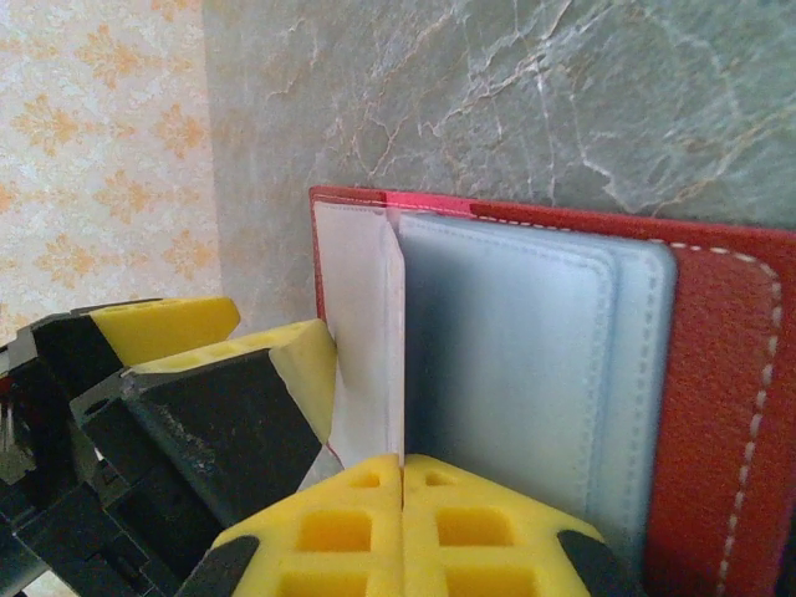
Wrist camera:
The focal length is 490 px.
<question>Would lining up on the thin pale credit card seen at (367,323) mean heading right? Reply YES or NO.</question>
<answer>NO</answer>
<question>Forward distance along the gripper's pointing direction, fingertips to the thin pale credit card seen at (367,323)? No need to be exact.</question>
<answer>6 centimetres</answer>
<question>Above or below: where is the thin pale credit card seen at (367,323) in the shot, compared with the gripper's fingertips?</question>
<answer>above</answer>
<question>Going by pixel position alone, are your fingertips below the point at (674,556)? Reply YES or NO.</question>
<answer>NO</answer>
